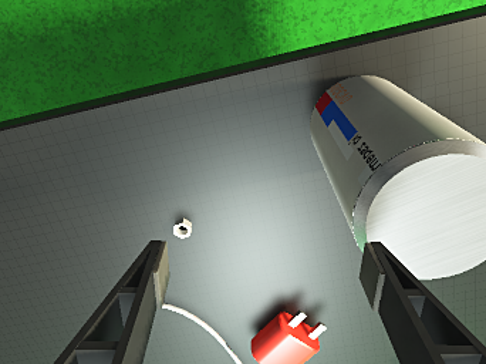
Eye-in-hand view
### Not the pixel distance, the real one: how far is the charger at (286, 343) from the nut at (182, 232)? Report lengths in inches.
5.0

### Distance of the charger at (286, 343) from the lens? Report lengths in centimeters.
32.5

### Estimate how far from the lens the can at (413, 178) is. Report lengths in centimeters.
14.4

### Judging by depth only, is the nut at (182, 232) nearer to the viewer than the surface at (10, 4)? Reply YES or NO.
YES

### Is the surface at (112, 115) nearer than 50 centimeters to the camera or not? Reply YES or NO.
YES

